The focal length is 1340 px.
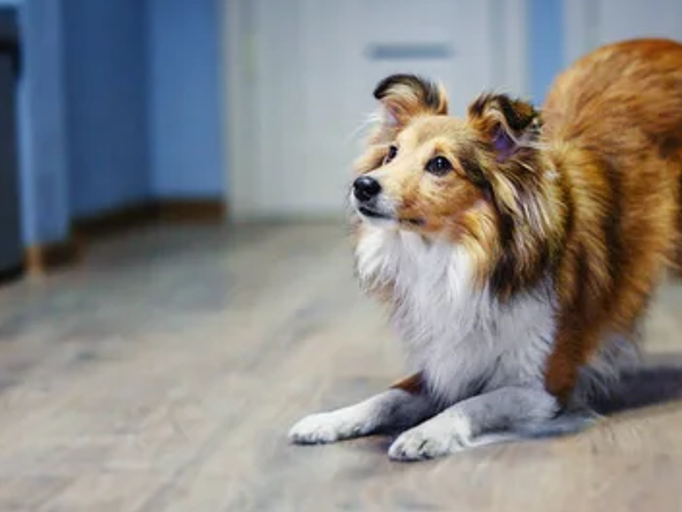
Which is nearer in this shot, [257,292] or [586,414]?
[586,414]

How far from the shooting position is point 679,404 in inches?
83.2

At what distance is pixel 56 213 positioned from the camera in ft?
13.9

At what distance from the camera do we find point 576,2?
216 inches

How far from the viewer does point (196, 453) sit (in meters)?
1.90

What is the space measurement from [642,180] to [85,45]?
3.33 metres

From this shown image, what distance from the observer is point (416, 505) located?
5.23 feet

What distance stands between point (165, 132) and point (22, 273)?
198 cm

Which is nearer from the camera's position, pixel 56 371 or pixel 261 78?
pixel 56 371

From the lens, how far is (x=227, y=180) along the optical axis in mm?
5846

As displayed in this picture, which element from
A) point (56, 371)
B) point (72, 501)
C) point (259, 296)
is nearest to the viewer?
point (72, 501)

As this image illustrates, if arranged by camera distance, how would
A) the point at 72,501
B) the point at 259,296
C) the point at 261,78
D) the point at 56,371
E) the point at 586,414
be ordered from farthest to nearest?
the point at 261,78 → the point at 259,296 → the point at 56,371 → the point at 586,414 → the point at 72,501

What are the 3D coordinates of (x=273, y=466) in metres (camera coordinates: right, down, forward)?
(-0.09, 0.28, 1.81)

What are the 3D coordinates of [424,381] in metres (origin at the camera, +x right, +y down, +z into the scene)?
(0.12, 0.19, 2.00)

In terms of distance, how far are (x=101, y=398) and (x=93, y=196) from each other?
2.96 meters

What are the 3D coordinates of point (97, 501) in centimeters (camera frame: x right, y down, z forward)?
(-30, 30, 167)

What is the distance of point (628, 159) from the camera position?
2.09 meters

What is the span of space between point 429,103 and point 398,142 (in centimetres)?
10

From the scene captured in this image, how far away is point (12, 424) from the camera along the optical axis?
2109 mm

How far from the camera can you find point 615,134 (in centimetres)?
211

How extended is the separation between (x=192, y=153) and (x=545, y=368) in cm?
414

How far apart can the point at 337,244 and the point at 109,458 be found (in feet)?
9.68

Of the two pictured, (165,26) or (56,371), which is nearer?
(56,371)
